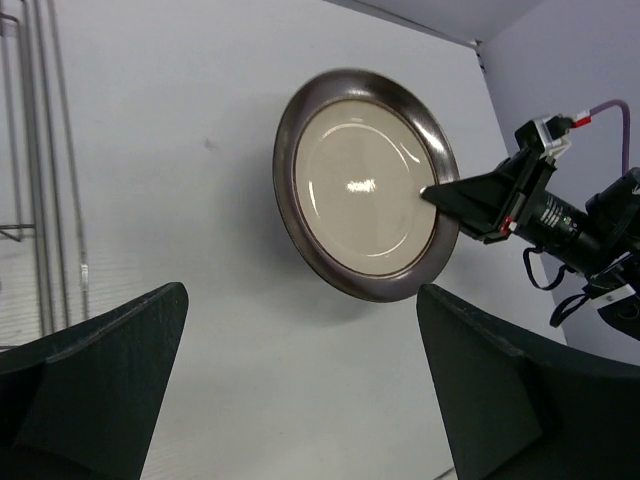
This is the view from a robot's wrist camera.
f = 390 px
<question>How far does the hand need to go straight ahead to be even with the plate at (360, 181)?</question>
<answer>20.2cm.</answer>
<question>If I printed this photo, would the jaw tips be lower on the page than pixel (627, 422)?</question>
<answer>No.</answer>
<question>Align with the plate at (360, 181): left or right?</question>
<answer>Right.</answer>
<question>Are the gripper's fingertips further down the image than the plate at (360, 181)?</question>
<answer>Yes.</answer>
